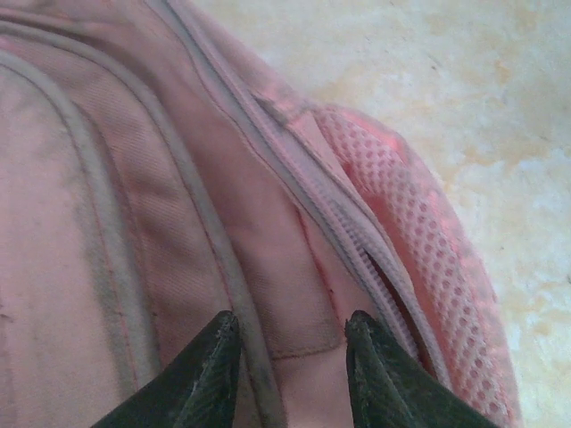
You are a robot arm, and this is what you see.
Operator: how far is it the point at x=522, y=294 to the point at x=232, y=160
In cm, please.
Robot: That's roughly 15.1 cm.
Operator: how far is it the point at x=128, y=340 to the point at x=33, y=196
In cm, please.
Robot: That's roughly 6.6 cm.
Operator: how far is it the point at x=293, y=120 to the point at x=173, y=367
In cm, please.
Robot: That's roughly 9.0 cm.
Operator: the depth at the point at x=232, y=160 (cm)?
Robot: Maybe 13.8 cm.
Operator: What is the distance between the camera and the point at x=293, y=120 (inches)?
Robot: It's about 5.0 in away.
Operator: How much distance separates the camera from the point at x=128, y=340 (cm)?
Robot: Its depth is about 11.8 cm.
